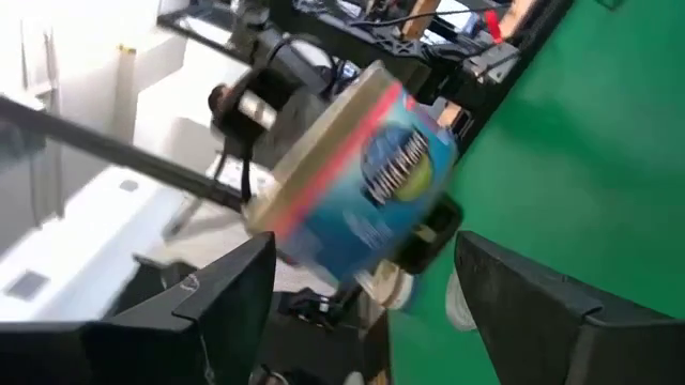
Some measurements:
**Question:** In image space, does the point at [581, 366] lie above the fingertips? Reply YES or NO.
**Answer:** NO

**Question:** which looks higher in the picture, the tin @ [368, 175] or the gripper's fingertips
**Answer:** the tin @ [368, 175]

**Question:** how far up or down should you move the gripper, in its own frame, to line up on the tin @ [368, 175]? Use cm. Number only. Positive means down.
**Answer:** -2.2

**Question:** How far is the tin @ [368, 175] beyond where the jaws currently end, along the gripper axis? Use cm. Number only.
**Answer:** 0.6

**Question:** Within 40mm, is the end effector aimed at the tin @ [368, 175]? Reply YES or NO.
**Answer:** YES

